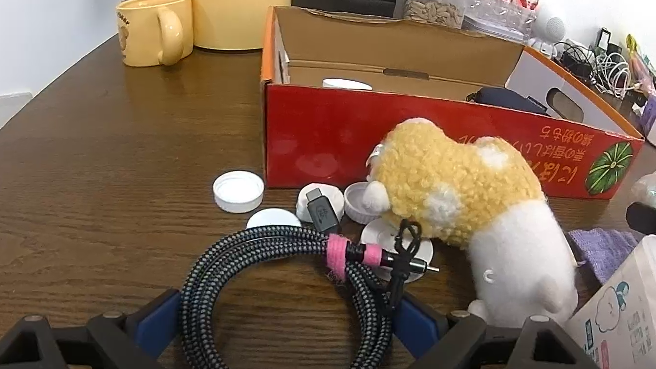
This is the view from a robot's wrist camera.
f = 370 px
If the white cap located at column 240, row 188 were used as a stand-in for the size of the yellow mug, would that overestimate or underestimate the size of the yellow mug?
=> underestimate
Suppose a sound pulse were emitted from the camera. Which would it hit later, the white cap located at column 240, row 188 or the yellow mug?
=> the yellow mug
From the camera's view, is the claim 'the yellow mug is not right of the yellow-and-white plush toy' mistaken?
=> no
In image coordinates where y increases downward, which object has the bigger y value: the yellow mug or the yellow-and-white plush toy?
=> the yellow-and-white plush toy
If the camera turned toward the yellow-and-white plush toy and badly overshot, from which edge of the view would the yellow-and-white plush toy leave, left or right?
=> left
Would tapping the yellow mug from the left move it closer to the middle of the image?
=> yes
